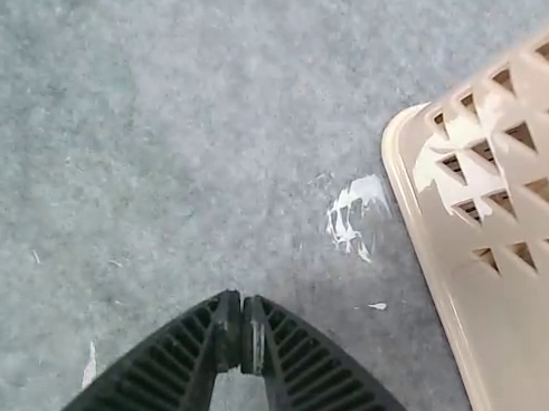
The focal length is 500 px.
Please compute the straight-line distance between the spot at pixel (x=538, y=332) and the basket at (x=540, y=293).
1.3cm
Identify the one closer to the camera: the basket at (x=540, y=293) or the spot at pixel (x=255, y=26).
the basket at (x=540, y=293)
Tell me whether the spot at pixel (x=470, y=11) is closer to the camera than the spot at pixel (x=34, y=182). Reply YES or NO.
NO
Along the viewing direction, how far away is the spot at pixel (x=49, y=305)?
15.7cm
Checking: how far is the spot at pixel (x=538, y=332) from my camera right now?
14.4cm
How much distance lies between the spot at pixel (x=323, y=280) and the spot at pixel (x=255, y=26), point to point?
10.0cm
Find the depth of the spot at pixel (x=370, y=275).
18.6cm
Could you estimate how far the spot at pixel (x=323, y=280) is from the camera?
18.1cm
